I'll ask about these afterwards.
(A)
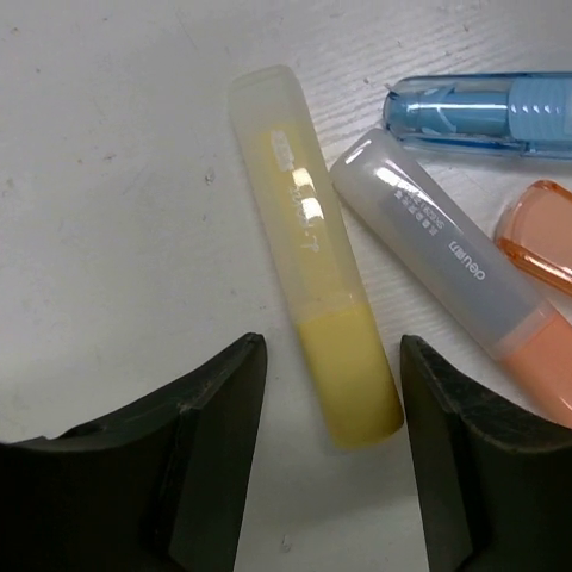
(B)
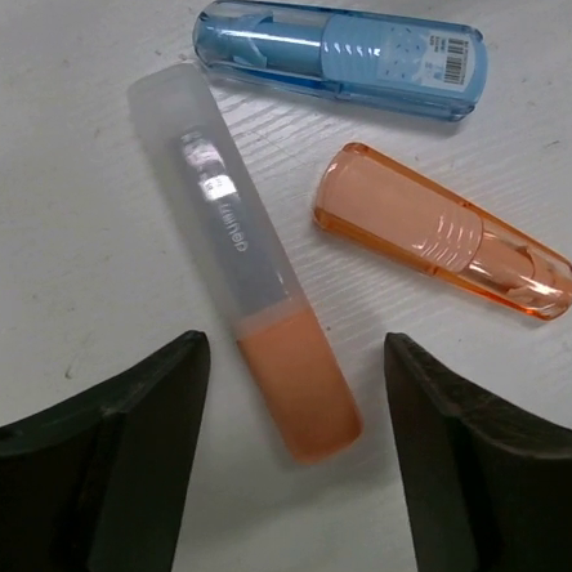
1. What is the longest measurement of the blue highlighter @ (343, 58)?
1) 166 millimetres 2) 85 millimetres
2
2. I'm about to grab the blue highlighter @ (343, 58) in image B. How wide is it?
25 millimetres
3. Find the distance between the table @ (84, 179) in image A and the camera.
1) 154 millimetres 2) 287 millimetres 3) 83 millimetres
1
